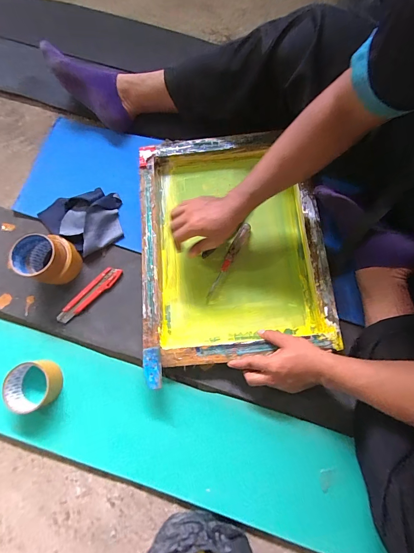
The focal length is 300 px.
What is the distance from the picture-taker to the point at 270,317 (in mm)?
594

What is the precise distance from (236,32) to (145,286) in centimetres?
67.9

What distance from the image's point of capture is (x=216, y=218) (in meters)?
0.523

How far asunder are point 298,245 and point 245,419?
13.48 inches

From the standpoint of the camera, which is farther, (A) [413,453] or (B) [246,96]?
(B) [246,96]

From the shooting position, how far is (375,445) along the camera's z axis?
45.6cm

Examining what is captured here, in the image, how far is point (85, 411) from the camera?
0.606 meters

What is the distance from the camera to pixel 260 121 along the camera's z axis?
1.925 ft

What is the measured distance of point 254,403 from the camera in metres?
0.575

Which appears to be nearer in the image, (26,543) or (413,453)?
(413,453)

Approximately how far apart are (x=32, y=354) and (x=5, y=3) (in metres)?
0.866

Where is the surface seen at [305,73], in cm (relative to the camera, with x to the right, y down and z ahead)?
(16.2, -33.5, 46.5)

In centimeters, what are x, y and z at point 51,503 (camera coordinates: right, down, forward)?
(-27.1, 39.4, 59.3)

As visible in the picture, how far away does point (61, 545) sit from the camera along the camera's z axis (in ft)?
1.905

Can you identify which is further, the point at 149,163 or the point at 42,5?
the point at 42,5

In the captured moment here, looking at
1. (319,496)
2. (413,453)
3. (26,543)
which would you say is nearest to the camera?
(413,453)

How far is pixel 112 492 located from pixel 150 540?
3.87 inches

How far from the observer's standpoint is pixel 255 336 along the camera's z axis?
0.591 meters

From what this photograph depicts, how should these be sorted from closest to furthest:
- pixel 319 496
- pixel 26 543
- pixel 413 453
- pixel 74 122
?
pixel 413 453 → pixel 319 496 → pixel 26 543 → pixel 74 122

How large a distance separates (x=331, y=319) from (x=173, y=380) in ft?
1.029

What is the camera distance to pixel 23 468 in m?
0.611

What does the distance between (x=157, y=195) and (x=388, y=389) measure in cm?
52.5

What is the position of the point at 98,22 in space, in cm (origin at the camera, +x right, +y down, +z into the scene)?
(-27.0, -63.1, 72.1)
